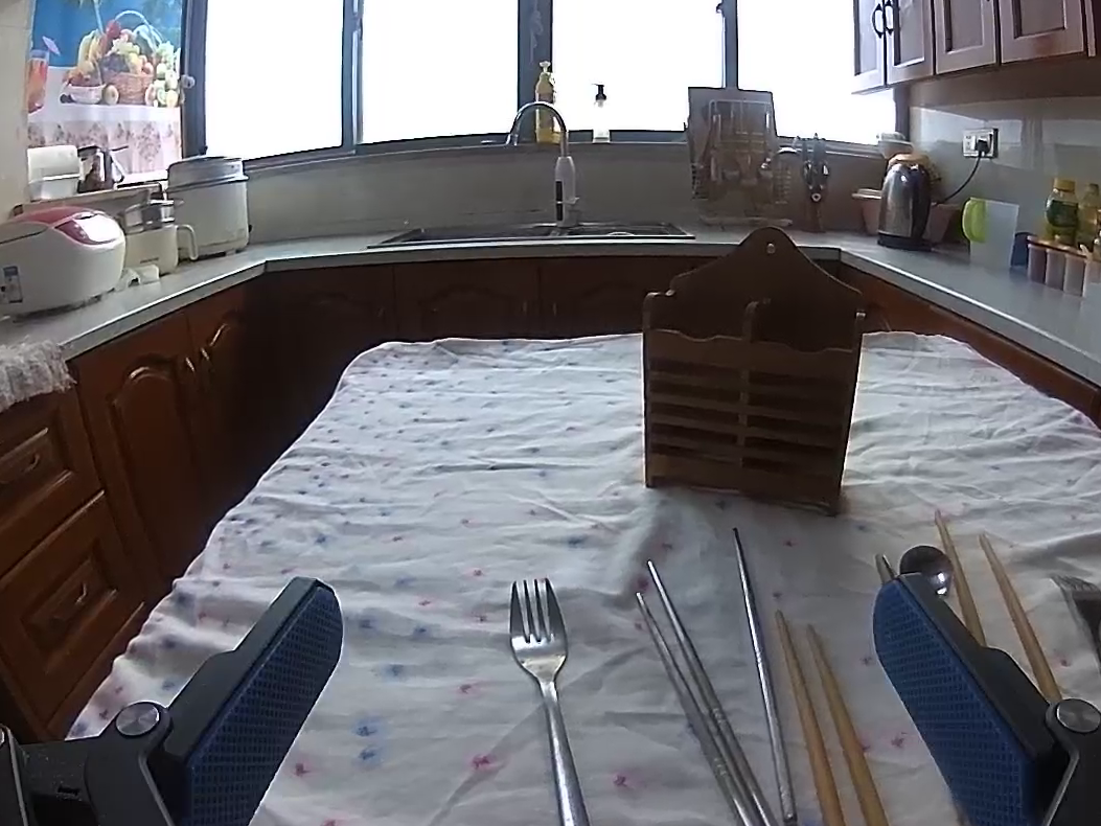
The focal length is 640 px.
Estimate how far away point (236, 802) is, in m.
0.061
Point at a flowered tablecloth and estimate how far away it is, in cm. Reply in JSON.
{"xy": [444, 476], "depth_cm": 47.8}
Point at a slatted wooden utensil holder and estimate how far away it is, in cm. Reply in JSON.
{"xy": [753, 382], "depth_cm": 41.9}
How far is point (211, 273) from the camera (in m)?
1.281
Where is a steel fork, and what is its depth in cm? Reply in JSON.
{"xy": [559, 748], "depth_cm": 24.1}
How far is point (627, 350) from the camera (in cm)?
76.3
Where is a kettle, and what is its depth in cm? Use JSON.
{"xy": [904, 199], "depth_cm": 146.7}
